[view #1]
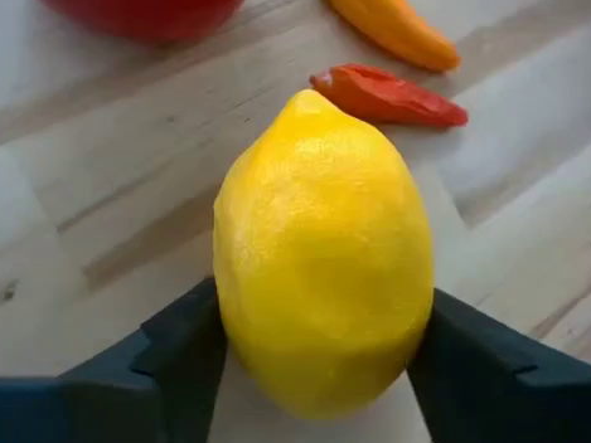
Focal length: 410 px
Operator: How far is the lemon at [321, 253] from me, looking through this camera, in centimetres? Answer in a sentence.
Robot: I'd say 7.6 cm.
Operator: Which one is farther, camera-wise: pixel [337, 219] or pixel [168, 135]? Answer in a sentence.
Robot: The more distant is pixel [168, 135].
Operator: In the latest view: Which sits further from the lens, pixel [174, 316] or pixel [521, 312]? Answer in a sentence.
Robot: Pixel [521, 312] is deeper.
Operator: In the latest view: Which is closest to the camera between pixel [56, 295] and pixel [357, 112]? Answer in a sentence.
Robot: Pretty sure it's pixel [56, 295].
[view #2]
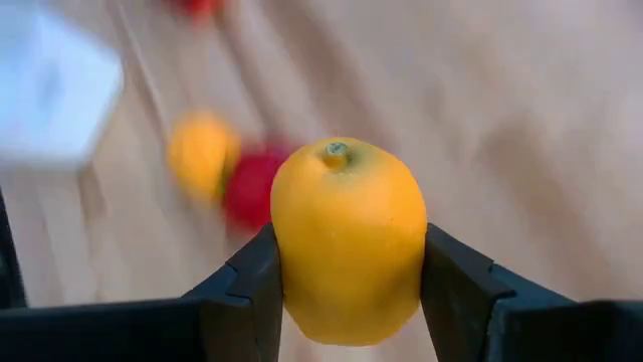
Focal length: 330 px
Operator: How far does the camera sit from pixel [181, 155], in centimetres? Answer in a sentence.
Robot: Pixel [181, 155] sits about 24.2 cm away.
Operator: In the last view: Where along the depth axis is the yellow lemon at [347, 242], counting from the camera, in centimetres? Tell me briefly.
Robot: About 7.9 cm from the camera.
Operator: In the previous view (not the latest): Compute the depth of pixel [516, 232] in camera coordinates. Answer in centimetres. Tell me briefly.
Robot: About 14.5 cm.
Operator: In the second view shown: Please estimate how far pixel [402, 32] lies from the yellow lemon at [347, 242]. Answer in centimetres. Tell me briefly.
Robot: Looks like 21.9 cm.
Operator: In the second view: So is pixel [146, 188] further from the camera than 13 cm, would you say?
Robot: yes
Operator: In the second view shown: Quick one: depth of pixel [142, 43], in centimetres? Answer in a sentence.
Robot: It's 33.1 cm away.
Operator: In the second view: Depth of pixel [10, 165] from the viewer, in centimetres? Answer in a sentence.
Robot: It's about 36.8 cm away.
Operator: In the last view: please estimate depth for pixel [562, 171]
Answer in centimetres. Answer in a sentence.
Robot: Its depth is about 20.5 cm.
